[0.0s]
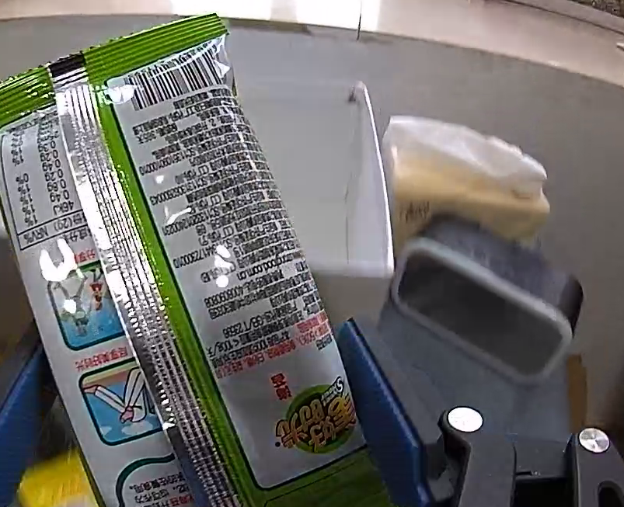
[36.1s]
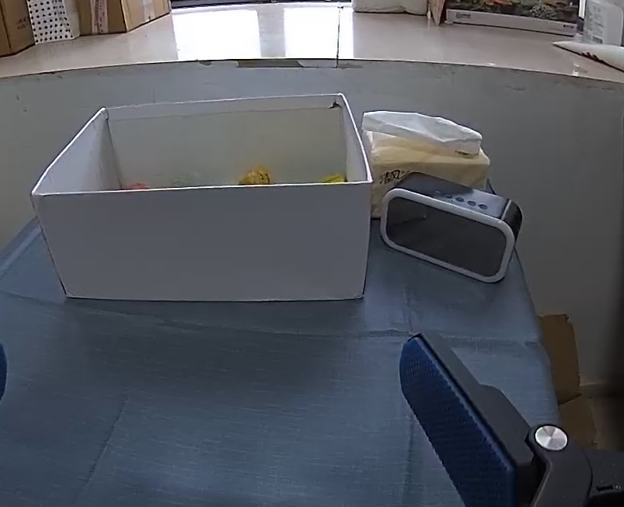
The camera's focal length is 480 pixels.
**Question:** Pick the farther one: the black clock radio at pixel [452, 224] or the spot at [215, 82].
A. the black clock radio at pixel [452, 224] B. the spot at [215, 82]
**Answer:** B

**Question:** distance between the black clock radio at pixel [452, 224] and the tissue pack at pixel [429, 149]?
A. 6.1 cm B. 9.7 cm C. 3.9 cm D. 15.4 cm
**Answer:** B

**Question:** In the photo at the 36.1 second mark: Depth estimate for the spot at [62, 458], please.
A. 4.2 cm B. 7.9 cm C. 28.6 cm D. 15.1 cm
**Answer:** C

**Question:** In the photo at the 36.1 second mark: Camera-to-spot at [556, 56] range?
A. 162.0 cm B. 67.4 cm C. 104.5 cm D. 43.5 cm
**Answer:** B

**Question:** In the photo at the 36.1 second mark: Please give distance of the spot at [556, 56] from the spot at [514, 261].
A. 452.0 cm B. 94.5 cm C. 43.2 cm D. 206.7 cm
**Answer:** C

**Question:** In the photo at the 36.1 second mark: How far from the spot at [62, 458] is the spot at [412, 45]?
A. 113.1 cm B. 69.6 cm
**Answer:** B

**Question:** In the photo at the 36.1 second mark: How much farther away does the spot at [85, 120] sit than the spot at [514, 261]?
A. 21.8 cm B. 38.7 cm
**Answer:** A

